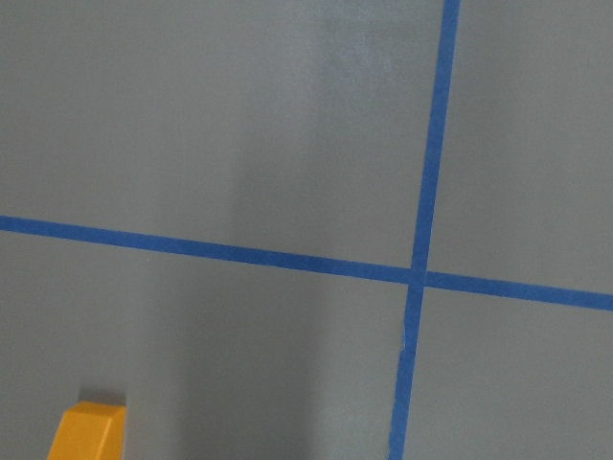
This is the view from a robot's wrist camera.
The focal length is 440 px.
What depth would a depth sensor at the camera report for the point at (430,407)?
28 cm
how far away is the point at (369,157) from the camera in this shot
29 cm
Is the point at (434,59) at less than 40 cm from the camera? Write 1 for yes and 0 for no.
1
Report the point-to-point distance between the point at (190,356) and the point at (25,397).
12 cm
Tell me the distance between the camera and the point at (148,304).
29 cm
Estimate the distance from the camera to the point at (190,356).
29 cm
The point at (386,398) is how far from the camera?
28 cm
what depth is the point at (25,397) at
29 cm
